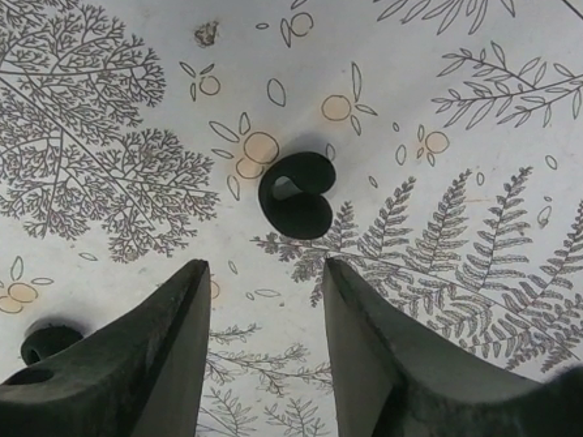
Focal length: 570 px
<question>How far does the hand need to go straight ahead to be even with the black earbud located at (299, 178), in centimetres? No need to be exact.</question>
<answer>Roughly 3 cm.</answer>
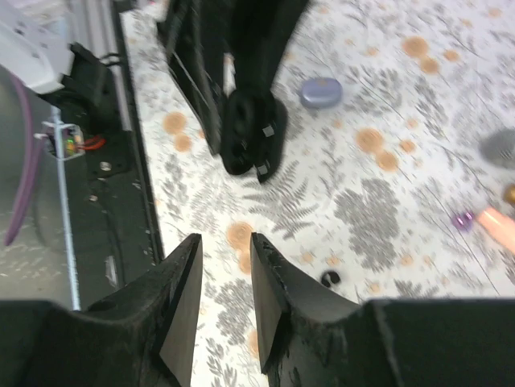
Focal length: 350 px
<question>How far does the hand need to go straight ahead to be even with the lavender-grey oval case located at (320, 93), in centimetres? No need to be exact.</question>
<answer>Roughly 37 cm.</answer>
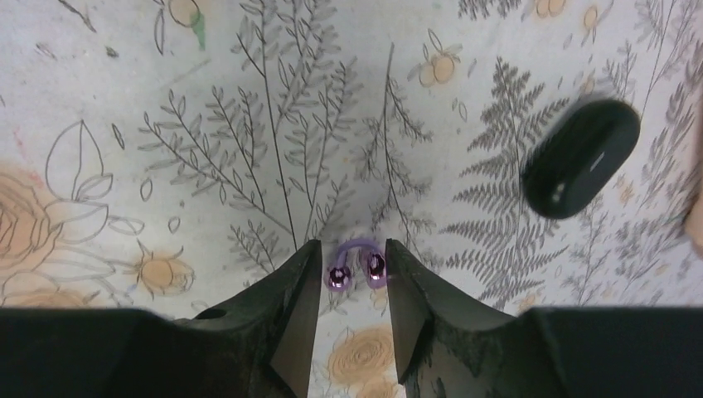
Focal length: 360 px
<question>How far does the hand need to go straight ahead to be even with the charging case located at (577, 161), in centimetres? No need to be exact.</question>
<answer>Roughly 4 cm.</answer>
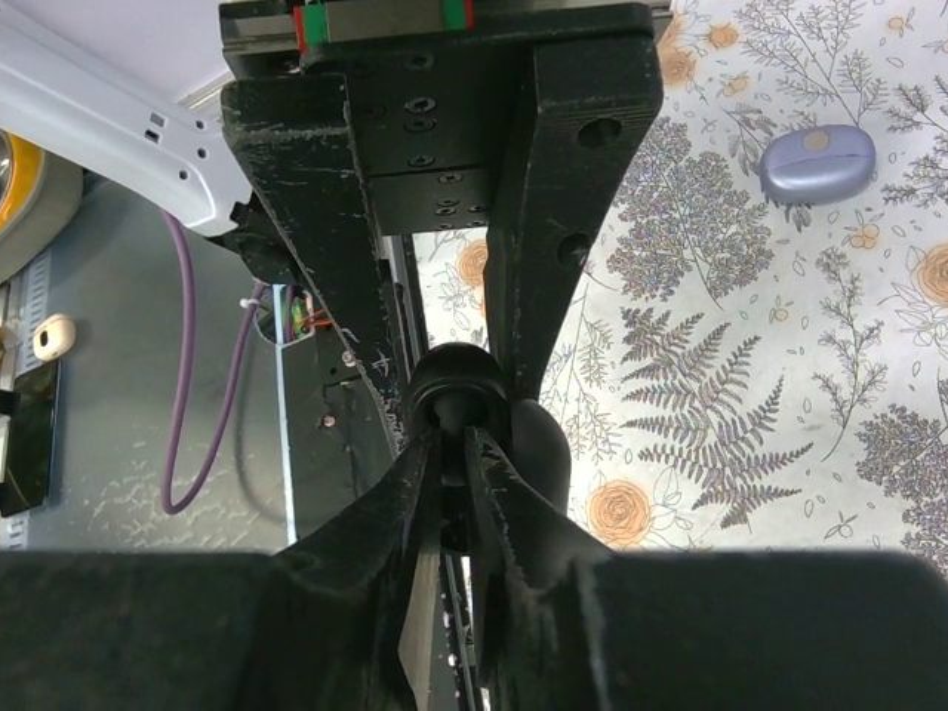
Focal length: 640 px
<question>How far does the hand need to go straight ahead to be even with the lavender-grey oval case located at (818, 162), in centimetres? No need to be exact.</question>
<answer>Roughly 26 cm.</answer>
